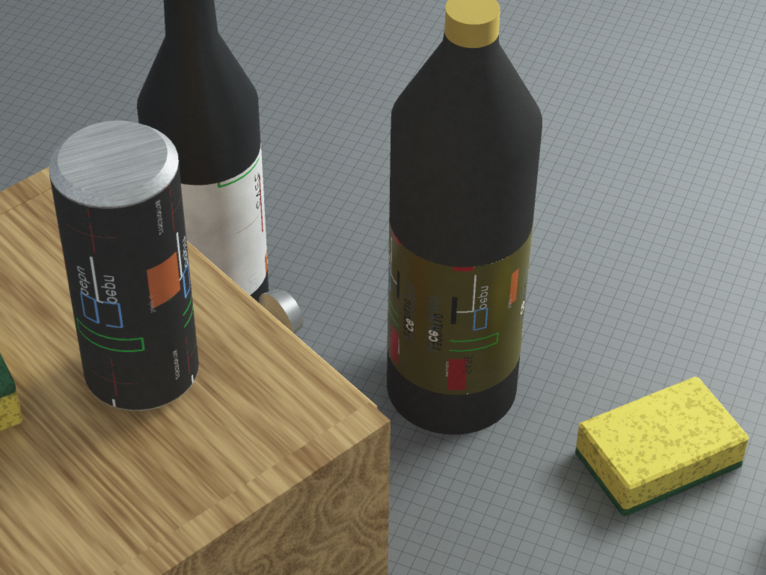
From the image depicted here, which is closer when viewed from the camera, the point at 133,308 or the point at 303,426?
the point at 133,308

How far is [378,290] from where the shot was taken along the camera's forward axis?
1.224 metres

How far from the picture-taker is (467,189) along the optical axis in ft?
3.202

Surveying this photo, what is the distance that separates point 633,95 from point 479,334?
0.391m

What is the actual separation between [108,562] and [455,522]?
1.283 feet

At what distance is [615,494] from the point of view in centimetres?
108.3

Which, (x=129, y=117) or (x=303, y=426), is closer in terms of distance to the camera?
(x=303, y=426)

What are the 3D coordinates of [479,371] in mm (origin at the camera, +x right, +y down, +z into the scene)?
(61, 53, 1090)

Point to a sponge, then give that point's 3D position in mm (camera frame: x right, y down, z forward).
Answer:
(660, 445), at (176, 100, 1086)

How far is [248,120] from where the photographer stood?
3.493ft

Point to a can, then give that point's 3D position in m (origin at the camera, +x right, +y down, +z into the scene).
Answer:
(126, 263), at (-0.106, -0.010, 0.713)

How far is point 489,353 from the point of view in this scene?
3.546 ft

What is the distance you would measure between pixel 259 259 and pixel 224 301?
0.320 metres

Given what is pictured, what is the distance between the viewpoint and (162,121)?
1.051m

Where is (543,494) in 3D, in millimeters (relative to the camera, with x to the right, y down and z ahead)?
(102, 132, 1096)

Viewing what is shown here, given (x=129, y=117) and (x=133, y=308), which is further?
(x=129, y=117)

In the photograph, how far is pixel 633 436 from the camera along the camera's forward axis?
1092 millimetres

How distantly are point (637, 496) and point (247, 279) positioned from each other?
29.5cm

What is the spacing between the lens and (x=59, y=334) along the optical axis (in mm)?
818
